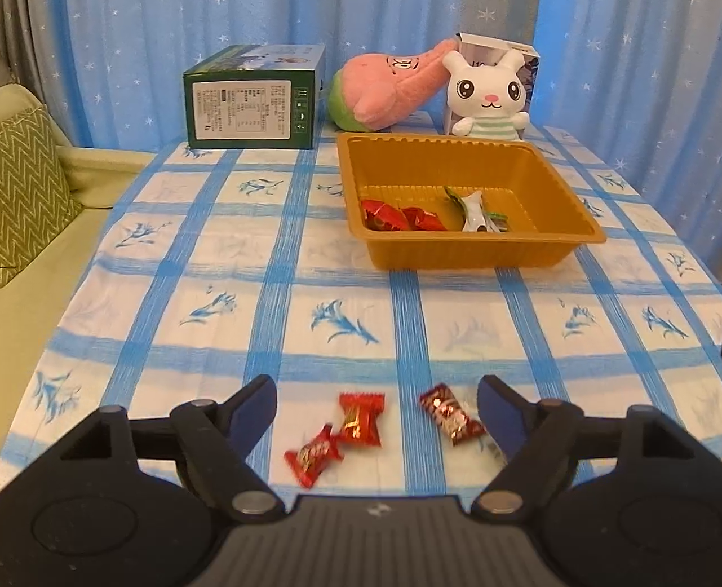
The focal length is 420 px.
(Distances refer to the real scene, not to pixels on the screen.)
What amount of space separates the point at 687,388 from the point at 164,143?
4.295 ft

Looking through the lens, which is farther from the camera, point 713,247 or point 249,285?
point 713,247

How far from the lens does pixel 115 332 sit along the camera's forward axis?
331 mm

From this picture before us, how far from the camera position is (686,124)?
26.56 inches

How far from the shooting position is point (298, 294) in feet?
1.27

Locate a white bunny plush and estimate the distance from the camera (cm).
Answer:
(486,93), 54.5 cm

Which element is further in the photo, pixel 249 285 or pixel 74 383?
pixel 249 285

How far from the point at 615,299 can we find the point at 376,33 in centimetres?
74.3

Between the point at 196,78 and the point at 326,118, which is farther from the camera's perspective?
the point at 326,118

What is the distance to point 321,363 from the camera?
0.33 metres

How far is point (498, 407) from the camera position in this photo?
0.12 meters

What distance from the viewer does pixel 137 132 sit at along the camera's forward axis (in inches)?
42.76

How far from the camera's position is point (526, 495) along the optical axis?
0.06m

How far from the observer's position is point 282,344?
1.125 feet

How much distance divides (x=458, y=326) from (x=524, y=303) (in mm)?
82

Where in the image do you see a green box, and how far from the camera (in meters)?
[252,98], 0.556 meters

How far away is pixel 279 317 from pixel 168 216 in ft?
0.71

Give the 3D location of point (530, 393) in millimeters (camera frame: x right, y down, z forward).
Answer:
(137, 83, 317)

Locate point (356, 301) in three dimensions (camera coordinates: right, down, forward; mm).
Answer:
(-4, 7, 386)

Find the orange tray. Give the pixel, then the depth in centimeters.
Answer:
(481, 251), 39.9 centimeters

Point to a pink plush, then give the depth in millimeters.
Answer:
(390,87), 609 millimeters

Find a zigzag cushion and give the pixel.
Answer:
(1, 194)
